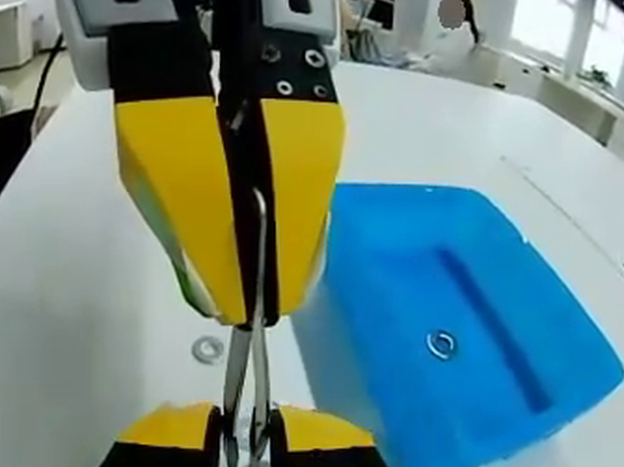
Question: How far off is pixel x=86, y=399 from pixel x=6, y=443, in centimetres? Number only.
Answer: 4.5

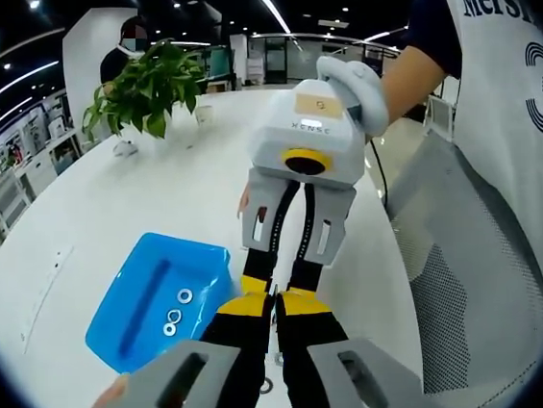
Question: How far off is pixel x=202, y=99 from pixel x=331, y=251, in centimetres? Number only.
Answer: 153.1

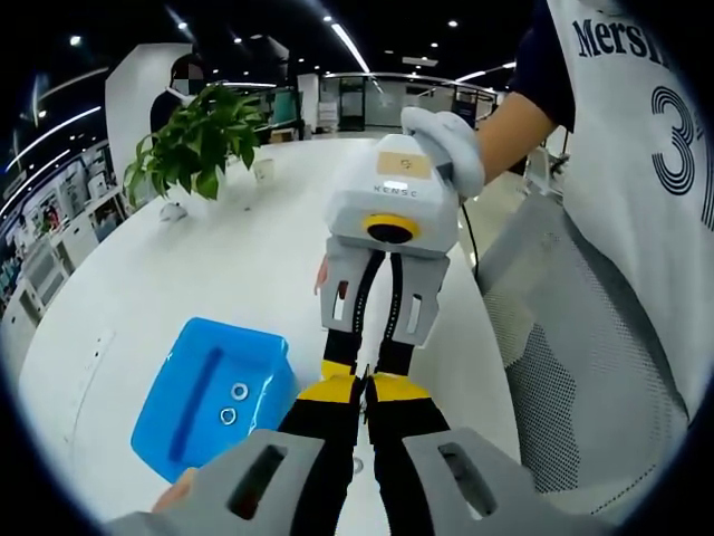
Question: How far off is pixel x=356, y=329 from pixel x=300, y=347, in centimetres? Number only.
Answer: 12.1

